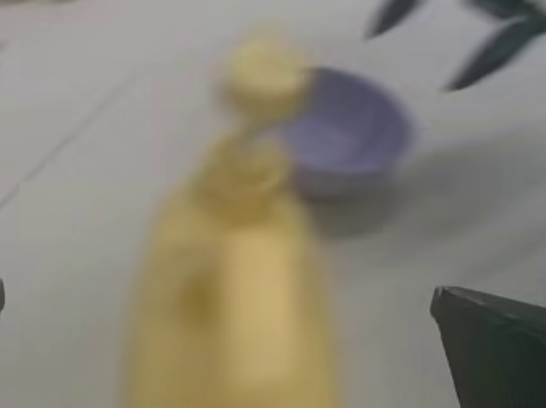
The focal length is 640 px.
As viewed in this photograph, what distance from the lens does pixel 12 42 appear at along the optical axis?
1.748 ft

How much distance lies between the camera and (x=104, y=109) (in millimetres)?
493

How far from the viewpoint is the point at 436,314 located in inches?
4.17

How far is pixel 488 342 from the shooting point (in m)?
0.088

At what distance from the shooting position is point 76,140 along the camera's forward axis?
46.4cm

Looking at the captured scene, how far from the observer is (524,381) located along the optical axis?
7.9cm
